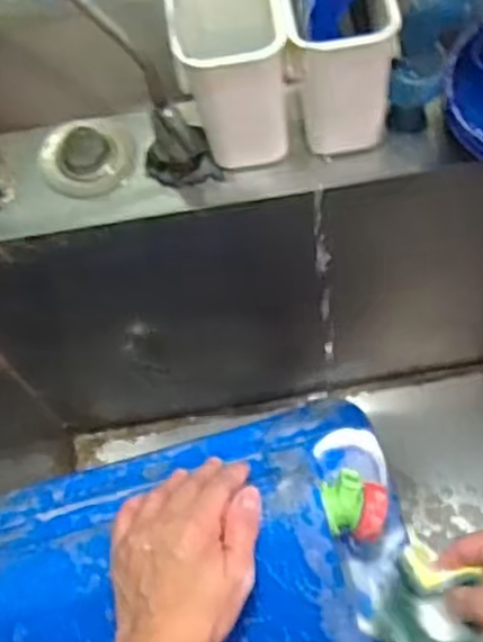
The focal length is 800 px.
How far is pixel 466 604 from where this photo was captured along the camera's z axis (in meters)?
0.48

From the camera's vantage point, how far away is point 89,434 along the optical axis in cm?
95.3

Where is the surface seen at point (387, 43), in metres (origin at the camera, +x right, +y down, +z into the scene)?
(0.097, -0.178, 0.544)

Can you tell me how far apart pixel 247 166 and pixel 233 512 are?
0.880 ft

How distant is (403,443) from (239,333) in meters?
0.26

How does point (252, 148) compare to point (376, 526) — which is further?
point (252, 148)

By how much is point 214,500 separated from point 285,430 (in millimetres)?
112

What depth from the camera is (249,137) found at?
1.975 ft

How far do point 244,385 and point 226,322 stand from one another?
0.09 meters

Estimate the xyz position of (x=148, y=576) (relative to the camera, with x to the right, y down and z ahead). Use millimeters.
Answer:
(-56, 153, 467)

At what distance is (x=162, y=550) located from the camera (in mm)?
471

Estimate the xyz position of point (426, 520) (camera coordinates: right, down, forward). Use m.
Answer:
(0.207, 0.223, 0.857)

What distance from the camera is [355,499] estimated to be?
0.52m

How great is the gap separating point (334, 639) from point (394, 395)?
0.43 meters

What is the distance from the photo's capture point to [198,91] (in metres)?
0.57

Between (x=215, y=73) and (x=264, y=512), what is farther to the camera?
(x=215, y=73)

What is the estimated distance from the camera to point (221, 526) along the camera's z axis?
488 mm

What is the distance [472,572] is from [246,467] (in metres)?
0.17

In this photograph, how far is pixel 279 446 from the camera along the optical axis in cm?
57.3

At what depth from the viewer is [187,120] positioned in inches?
23.53

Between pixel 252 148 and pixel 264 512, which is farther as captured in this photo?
pixel 252 148
